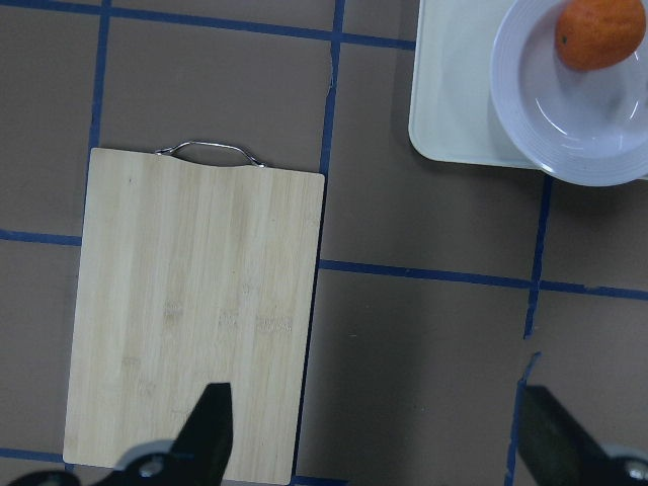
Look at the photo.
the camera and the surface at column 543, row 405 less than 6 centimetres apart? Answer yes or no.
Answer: No.
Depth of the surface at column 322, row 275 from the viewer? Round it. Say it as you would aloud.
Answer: Fifty-one centimetres.
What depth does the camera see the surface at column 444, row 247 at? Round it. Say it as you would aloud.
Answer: Fifty-one centimetres.
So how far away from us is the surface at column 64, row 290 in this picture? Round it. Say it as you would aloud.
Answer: Fifty-one centimetres.
